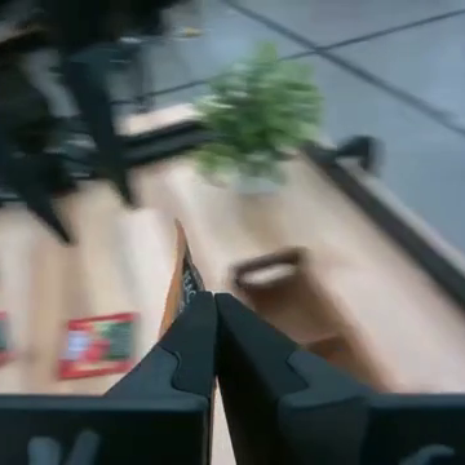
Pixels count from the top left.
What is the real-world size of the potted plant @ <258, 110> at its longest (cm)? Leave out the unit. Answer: 18.4
